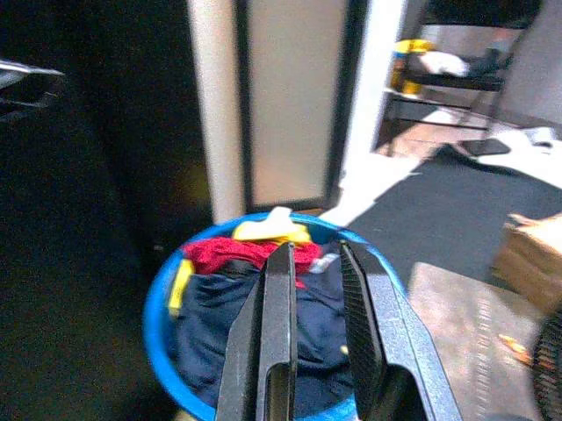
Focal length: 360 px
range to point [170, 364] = 37 cm
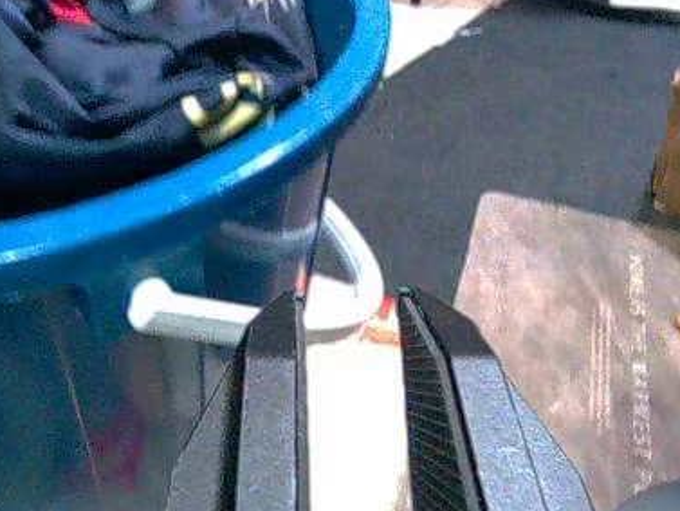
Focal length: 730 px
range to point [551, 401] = 78 cm
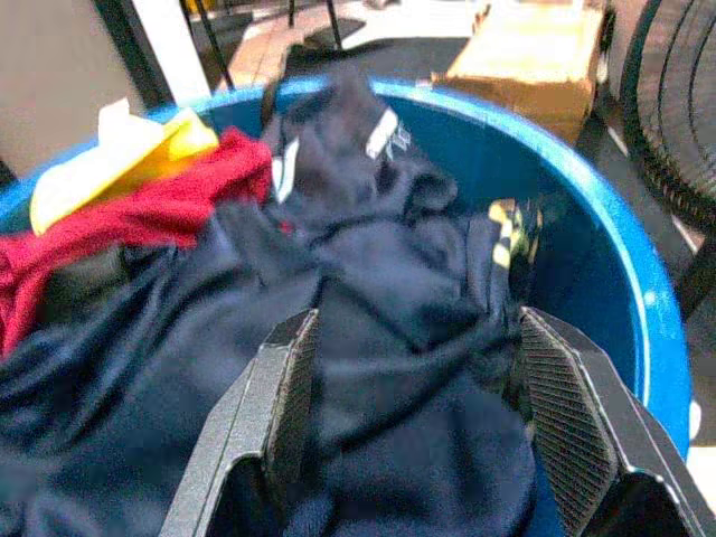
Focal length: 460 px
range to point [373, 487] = 15 cm
